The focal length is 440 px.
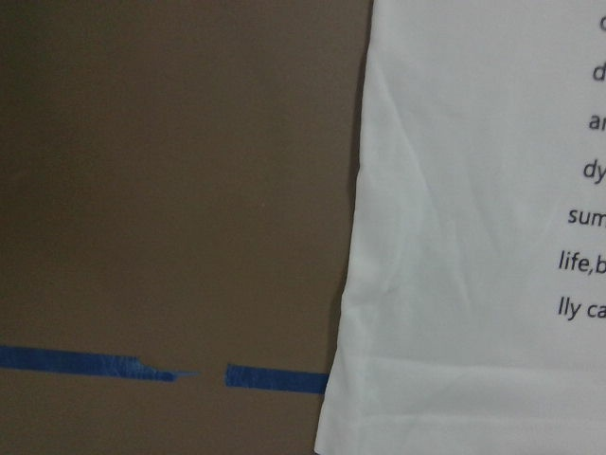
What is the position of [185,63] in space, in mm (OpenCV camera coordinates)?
(-48, -67, 177)

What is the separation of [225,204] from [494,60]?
0.13m

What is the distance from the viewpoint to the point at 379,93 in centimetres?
18.8

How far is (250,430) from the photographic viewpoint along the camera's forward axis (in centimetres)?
20.1

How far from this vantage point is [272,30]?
0.18 m

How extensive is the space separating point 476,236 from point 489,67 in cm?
7.4

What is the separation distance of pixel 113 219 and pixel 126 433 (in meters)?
0.09

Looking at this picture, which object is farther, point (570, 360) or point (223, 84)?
point (570, 360)

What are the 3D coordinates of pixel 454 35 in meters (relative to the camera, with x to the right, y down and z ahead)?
(0.064, -0.083, 0.187)

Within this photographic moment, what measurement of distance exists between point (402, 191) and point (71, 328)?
0.504 feet

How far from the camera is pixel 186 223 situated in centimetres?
18.6

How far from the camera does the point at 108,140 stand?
0.583 ft

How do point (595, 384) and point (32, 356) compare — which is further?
point (595, 384)

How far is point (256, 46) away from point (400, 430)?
0.18 meters

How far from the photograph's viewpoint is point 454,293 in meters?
0.20

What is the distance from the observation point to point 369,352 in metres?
0.20

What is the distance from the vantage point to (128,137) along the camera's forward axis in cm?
17.9

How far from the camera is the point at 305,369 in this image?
7.94 inches

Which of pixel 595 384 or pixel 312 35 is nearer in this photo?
pixel 312 35

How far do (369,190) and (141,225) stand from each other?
0.10m

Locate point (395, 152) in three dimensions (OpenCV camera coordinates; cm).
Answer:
(4.0, -3.4, 19.2)
